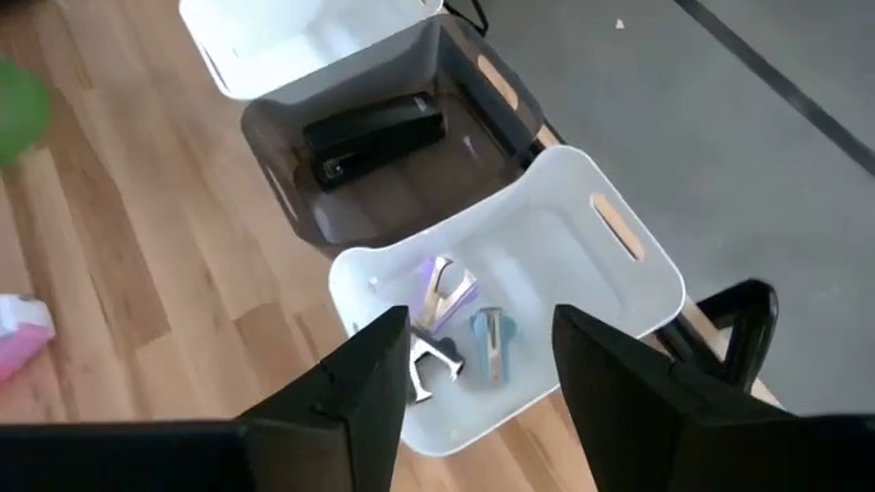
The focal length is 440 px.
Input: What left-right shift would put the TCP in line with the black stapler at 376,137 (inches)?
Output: It comes to 2.7 in to the left.
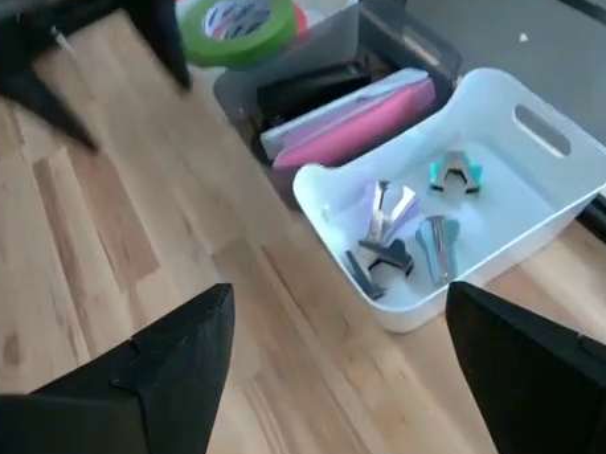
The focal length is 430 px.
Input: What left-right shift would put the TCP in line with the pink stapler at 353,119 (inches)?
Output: It comes to 1.2 in to the right.
